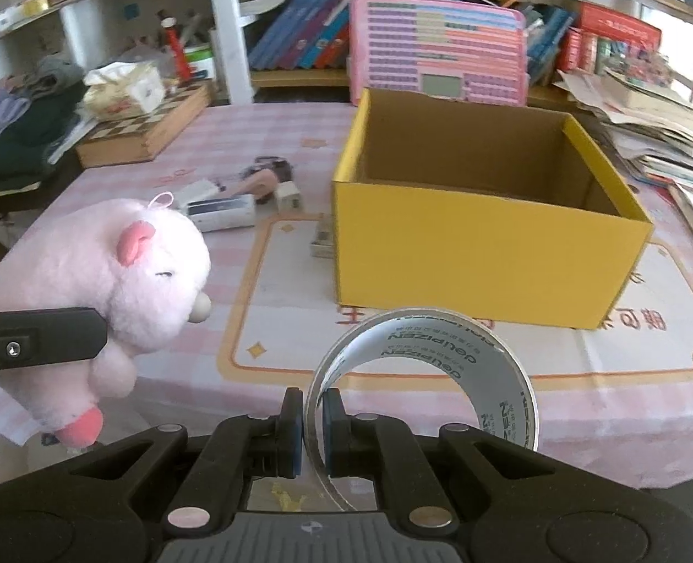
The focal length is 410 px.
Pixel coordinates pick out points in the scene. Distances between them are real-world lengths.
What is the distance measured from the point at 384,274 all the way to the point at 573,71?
70.8 cm

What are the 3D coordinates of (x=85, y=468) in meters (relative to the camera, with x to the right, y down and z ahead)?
(-0.049, 0.035, 0.060)

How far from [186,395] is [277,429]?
9.45 inches

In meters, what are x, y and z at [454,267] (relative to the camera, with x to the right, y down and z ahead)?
(0.082, -0.011, 0.306)

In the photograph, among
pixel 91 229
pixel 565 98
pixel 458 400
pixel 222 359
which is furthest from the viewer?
pixel 565 98

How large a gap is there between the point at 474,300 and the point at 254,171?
0.28 m

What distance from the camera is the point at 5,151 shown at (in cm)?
53.6

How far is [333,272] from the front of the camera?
1.265 feet

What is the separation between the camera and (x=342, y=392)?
294mm

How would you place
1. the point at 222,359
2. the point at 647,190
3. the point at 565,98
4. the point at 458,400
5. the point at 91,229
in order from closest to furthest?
1. the point at 91,229
2. the point at 458,400
3. the point at 222,359
4. the point at 647,190
5. the point at 565,98

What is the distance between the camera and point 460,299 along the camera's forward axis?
328 millimetres

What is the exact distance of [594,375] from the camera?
298mm

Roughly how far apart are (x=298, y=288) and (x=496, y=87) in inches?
22.26

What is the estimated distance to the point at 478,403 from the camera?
15.3 centimetres

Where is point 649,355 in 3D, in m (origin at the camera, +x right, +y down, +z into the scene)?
(0.290, 0.064, 0.308)

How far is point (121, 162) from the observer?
1.903 ft

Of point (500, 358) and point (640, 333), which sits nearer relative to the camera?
point (500, 358)

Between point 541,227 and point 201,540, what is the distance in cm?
28.2

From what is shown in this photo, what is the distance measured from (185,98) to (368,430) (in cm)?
74.3

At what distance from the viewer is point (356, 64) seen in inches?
26.40

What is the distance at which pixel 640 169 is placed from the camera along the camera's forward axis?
53.2 centimetres

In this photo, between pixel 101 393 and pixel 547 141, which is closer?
pixel 101 393
